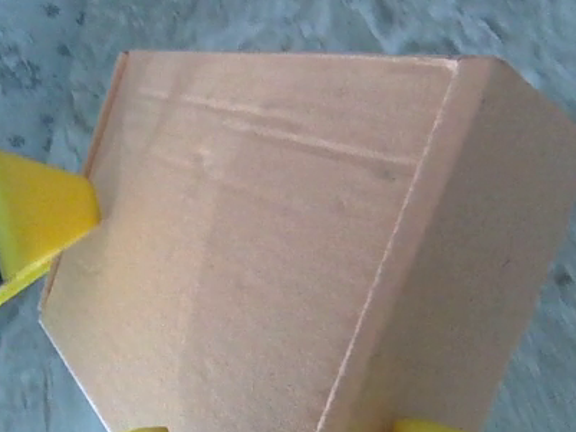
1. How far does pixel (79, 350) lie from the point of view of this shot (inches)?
6.4 in
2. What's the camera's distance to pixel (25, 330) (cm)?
41.6 cm
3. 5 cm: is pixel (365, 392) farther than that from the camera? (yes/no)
yes
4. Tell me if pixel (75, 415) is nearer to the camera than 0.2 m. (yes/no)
no
